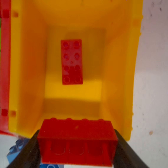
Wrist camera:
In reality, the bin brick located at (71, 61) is 3 cm wide.
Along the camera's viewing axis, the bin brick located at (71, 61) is 14 cm out.
